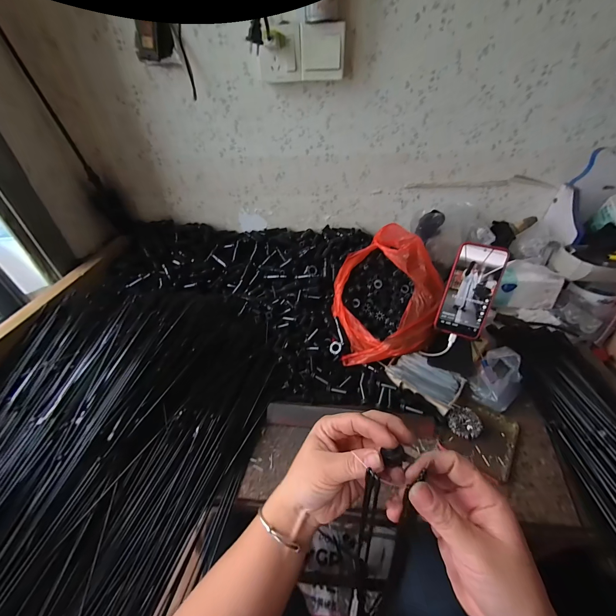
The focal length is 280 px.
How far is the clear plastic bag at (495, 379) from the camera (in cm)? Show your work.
Opposite edges: (515, 352), (483, 405)
True size across the line of sight ≈ 11.6 cm
Size in the image = √((515 − 483)² + (405 − 352)²) = 62 px
Depth = focal length × true size ÷ size in the image = 280 × 11.6 ÷ 62 = 52.4 cm
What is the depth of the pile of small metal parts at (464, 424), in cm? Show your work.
Opposite edges: (446, 423), (482, 423)
True size across the line of sight ≈ 6.1 cm
Size in the image = 482 − 446 = 36 px
Depth = focal length × true size ÷ size in the image = 280 × 6.1 ÷ 36 = 47.4 cm
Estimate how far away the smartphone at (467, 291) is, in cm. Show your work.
Opposite edges: (489, 246), (457, 336)
True size across the line of sight ≈ 17.0 cm
Size in the image = √((489 − 457)² + (336 − 246)²) = 96 px
Depth = focal length × true size ÷ size in the image = 280 × 17.0 ÷ 96 = 49.6 cm
